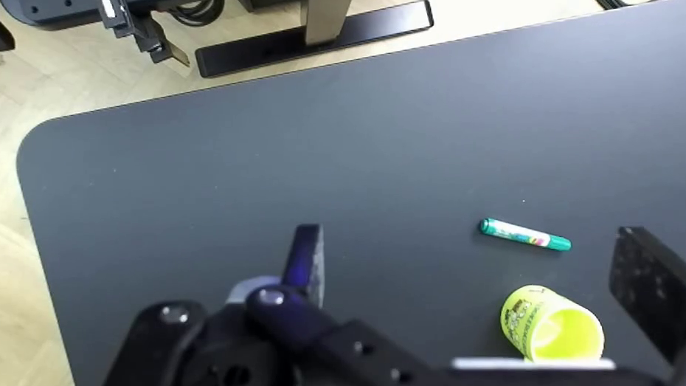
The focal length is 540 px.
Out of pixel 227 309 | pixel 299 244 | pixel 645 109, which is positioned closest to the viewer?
pixel 227 309

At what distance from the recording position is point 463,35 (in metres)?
1.411

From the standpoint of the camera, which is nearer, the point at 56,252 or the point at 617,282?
the point at 617,282

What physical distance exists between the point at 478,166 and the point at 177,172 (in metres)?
0.363

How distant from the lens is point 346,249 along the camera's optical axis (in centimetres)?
66.4

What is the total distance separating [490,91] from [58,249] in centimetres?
54.2

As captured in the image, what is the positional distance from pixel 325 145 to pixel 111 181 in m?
0.250

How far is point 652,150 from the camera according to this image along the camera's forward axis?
68.7 centimetres

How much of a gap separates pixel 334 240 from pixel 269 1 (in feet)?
2.898

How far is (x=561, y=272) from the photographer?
2.267ft

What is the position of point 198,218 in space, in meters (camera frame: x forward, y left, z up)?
(0.647, 0.170, -0.029)

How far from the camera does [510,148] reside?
670mm

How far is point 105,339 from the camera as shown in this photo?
0.651 metres

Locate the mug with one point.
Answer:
(550, 327)

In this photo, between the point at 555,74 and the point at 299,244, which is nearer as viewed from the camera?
the point at 299,244

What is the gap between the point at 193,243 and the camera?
0.649 metres

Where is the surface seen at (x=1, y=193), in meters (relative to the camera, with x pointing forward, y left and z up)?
(1.354, 0.826, 0.001)

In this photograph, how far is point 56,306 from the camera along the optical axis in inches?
25.31
